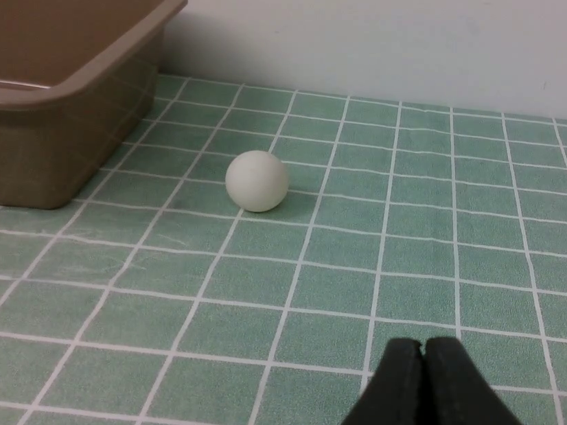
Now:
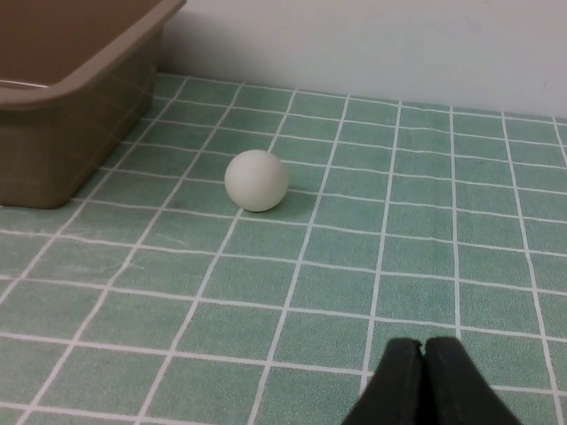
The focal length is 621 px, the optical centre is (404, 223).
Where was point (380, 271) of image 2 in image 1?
[380, 271]
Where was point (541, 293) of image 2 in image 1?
[541, 293]
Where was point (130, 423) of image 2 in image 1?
[131, 423]
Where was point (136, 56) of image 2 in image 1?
[137, 57]
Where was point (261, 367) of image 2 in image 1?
[261, 367]
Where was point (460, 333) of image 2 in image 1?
[460, 333]
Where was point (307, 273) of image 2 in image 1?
[307, 273]
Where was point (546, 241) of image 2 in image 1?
[546, 241]
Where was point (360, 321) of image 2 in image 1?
[360, 321]
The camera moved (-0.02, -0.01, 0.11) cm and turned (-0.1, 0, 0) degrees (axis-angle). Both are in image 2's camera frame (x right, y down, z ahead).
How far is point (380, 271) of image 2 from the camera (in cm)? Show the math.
Same point in image 1: (380, 271)
Lens distortion: small
Corrected for the turn = (380, 271) rotated by (0.1, 0, 0) degrees = (380, 270)
Disparity in y = 270 − 271 = -1 px, too small to triangulate
Depth by eye ≈ 38.2 cm
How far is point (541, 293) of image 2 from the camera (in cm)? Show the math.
Same point in image 1: (541, 293)
Lens distortion: small
Corrected for the turn = (541, 293) rotated by (0.1, 0, 0) degrees = (541, 292)
Disparity in y = 292 − 293 = -1 px, too small to triangulate
Depth by eye ≈ 38.0 cm
